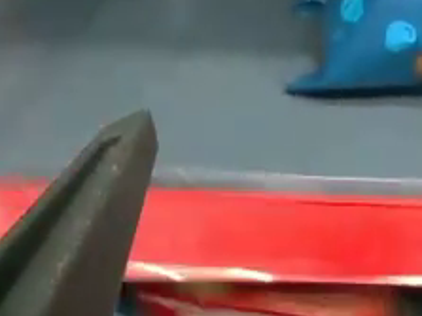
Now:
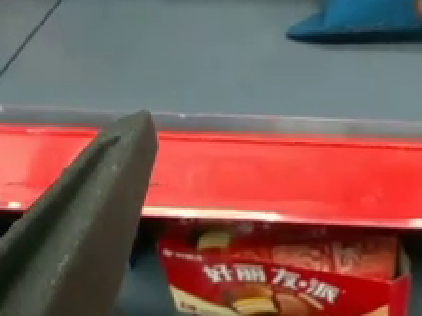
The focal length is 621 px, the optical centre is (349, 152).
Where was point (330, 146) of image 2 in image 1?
[331, 205]
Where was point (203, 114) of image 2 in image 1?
[203, 174]
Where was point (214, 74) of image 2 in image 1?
[213, 132]
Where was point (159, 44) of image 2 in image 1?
[157, 100]
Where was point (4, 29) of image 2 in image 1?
out of view
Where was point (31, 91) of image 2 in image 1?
[28, 151]
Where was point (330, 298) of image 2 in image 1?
out of view
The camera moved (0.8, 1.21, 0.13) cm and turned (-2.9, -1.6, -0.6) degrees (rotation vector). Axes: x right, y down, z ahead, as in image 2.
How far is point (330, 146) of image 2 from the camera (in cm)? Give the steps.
In image 1: (331, 205)
Lens distortion: small
With the camera's turn undone = (331, 205) rotated by (2.9, 1.6, 0.6) degrees = (348, 173)
Parallax in y = 173 − 146 = 27 px
Pixels from centre = 173 − 152 = 21 px
Depth = (focal length × move down − pixels from centre × move ahead) / parallax = (621 × 1.21 − 21 × 0.13) / 27 = (751.41 − 2.73) / 27 = 748.68 / 27 = 27.7 cm
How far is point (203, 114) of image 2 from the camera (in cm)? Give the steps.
In image 1: (203, 174)
Lens distortion: small
With the camera's turn undone = (203, 174) rotated by (2.9, 1.6, 0.6) degrees = (221, 141)
Parallax in y = 141 − 114 = 27 px
Pixels from centre = 141 − 152 = -11 px
Depth = (focal length × move down − pixels from centre × move ahead) / parallax = (621 × 1.21 − (-11) × 0.13) / 27 = (751.41 − (-1.43)) / 27 = 752.84 / 27 = 27.9 cm
